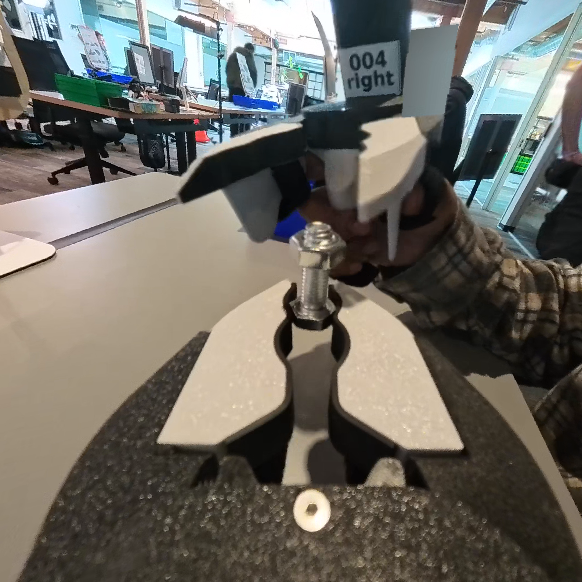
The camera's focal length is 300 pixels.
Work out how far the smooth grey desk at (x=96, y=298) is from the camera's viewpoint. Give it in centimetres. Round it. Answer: Depth: 34 cm.
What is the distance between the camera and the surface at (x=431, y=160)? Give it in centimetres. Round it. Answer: I'd estimate 152 cm.
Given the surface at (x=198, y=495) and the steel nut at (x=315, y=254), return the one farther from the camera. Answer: The steel nut at (x=315, y=254), I'd say.
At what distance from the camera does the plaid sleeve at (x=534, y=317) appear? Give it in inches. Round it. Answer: That's 11 in.
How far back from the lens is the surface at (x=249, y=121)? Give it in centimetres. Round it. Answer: I'd say 366 cm.
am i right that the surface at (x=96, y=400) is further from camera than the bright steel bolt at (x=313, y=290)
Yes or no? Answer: yes
